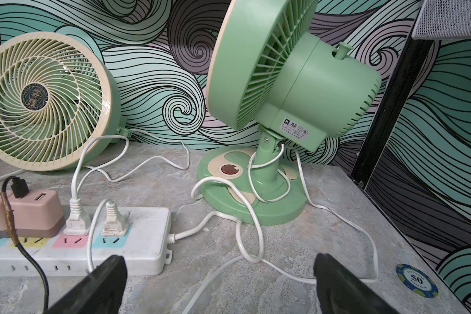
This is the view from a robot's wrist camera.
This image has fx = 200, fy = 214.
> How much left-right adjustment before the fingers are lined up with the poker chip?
26.2 centimeters to the right.
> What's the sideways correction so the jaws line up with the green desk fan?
10.0 centimeters to the right.
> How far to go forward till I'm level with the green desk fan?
Approx. 20.4 centimeters.
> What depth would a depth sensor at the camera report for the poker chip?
Approx. 25.9 centimeters.
